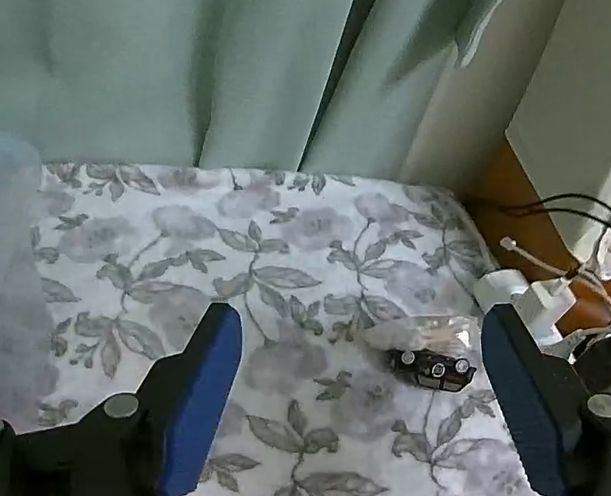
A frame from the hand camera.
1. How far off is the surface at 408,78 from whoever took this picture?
roughly 448 millimeters
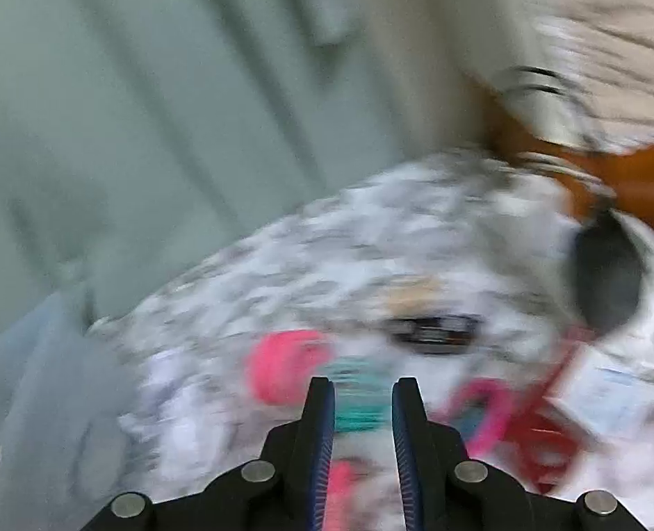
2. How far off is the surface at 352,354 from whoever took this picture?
roughly 349 millimeters
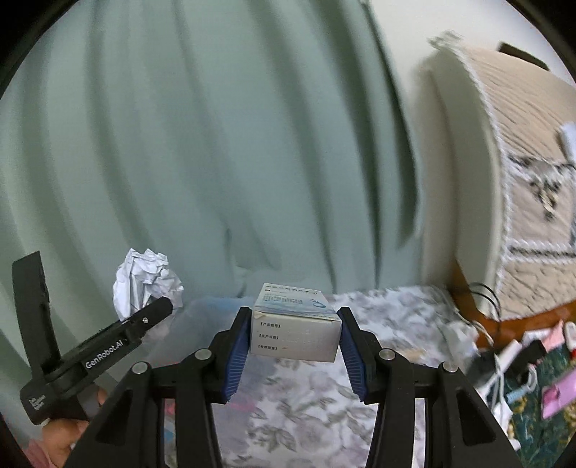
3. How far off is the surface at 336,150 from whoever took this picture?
roughly 365 millimeters
